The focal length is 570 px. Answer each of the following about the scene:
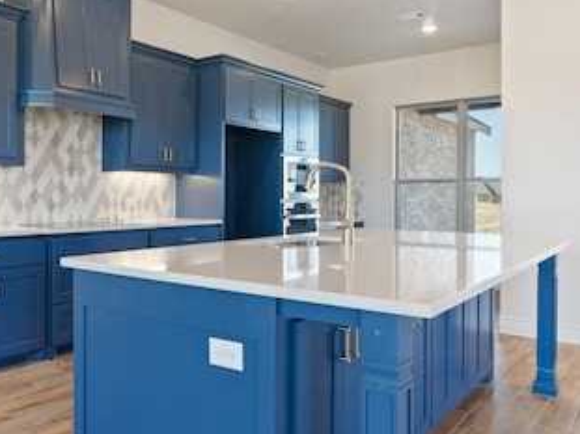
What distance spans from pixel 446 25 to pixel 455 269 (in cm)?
475

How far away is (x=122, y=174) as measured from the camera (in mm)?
4801

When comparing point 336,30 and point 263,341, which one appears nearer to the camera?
point 263,341

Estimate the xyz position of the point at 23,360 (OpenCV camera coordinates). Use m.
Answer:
(-1.72, 0.92, 3.52)

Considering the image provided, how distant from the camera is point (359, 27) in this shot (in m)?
5.90

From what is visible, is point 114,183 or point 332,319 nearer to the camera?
point 332,319

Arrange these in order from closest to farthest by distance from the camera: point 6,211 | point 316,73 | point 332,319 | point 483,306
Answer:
point 332,319, point 483,306, point 6,211, point 316,73

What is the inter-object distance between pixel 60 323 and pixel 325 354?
8.49 ft

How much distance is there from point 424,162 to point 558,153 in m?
2.99

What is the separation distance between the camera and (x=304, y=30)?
6042 millimetres

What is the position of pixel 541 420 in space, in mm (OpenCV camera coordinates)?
(1221, 994, 2891)

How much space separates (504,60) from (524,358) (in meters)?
2.25

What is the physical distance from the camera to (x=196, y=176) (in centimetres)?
525

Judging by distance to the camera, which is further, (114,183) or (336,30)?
(336,30)

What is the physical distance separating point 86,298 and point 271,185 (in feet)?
13.2

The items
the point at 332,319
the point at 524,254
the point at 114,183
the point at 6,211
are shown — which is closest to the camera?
the point at 332,319

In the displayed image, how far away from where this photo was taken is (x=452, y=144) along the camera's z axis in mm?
7128

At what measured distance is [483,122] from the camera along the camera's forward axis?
6980mm

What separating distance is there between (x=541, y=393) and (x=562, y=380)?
0.38 m

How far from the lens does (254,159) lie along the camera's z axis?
605 cm

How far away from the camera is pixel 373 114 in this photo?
7.52m

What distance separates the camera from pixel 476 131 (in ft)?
23.0

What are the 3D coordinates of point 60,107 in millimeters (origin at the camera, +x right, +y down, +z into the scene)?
(-1551, -742, 3697)
